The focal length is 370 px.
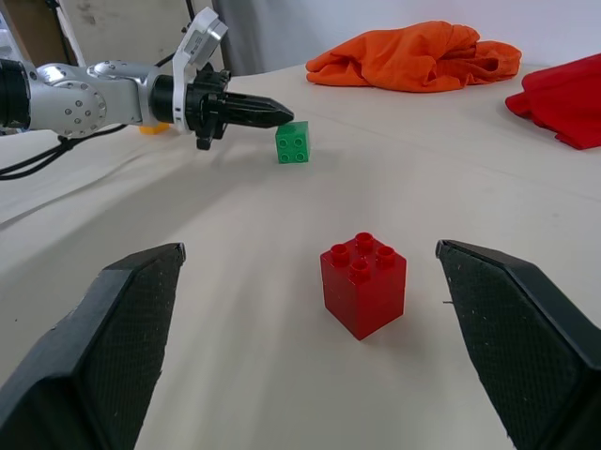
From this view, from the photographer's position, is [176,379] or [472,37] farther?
[472,37]

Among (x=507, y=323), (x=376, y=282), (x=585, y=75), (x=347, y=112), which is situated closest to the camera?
(x=507, y=323)

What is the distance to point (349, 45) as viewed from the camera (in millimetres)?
628

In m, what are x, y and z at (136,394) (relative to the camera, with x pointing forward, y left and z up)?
(0.071, 0.031, -0.034)

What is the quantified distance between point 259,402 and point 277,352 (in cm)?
2.8

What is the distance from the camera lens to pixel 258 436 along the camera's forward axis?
0.502 feet

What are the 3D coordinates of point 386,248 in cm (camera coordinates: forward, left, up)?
(18.6, -4.6, -1.4)

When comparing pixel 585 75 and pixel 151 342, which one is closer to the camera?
pixel 151 342

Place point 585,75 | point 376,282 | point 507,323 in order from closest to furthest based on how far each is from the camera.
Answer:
point 507,323 → point 376,282 → point 585,75

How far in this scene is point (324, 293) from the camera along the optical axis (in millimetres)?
206

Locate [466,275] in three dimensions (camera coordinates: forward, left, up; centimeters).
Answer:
(8.8, -4.1, -1.3)

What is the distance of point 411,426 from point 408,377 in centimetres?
2.3

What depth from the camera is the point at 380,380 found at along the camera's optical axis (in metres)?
0.169

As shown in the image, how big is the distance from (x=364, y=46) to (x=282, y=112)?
315 mm

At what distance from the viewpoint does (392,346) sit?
0.184 meters

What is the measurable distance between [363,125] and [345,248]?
0.305 m

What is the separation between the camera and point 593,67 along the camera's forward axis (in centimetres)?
36.6

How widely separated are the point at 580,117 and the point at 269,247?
33.9 cm

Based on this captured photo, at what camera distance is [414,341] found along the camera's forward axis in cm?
18.4

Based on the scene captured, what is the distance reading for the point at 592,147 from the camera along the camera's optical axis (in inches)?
13.51

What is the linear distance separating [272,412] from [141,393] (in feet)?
0.342

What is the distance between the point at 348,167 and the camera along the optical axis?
36.3 cm

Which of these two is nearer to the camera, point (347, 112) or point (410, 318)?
point (410, 318)
